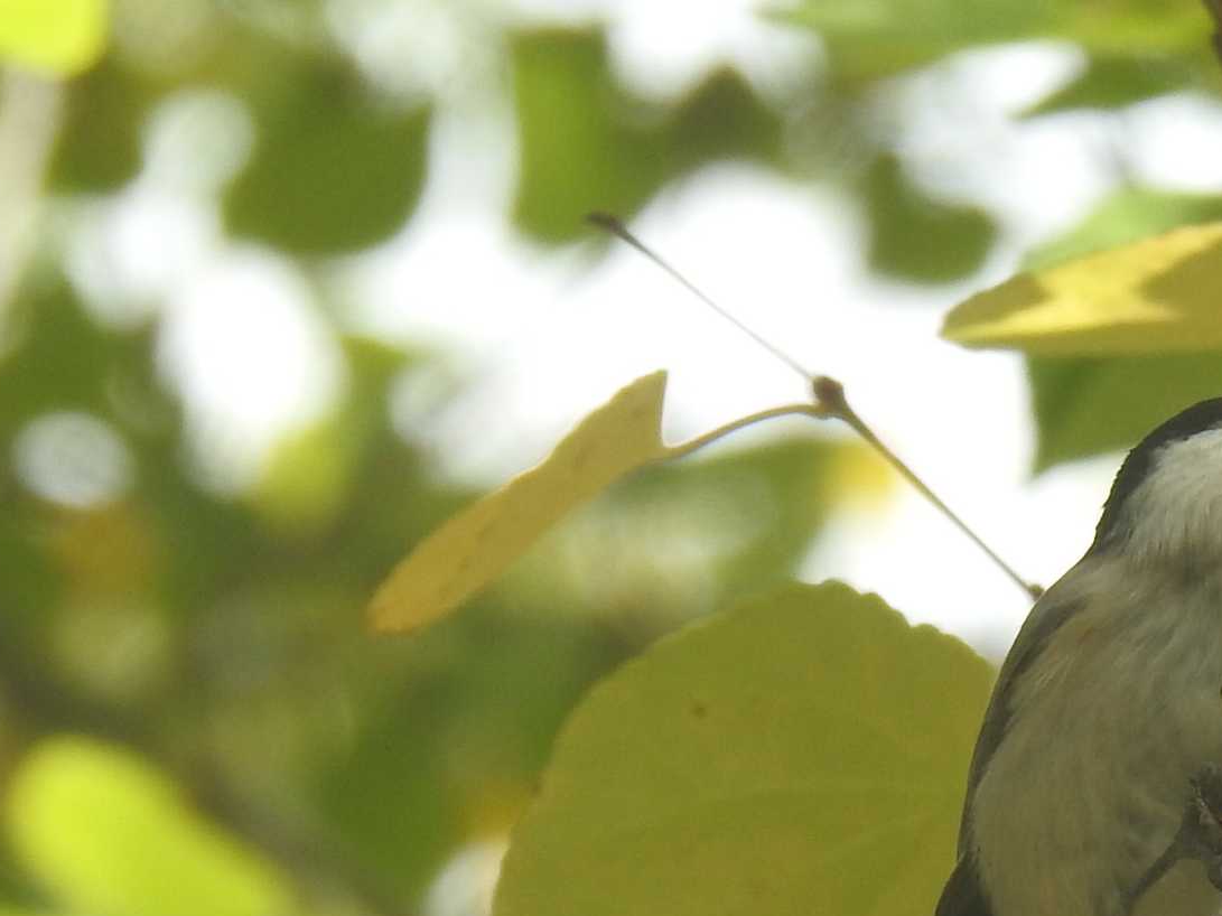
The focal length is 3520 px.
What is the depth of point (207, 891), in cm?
53.7
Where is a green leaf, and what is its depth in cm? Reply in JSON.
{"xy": [737, 879], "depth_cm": 37.6}
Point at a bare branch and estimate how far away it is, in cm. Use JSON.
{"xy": [817, 402], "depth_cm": 36.4}
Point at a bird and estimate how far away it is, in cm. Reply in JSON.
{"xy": [1113, 767], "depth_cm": 42.7}
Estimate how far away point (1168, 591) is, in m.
0.439
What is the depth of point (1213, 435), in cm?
47.7
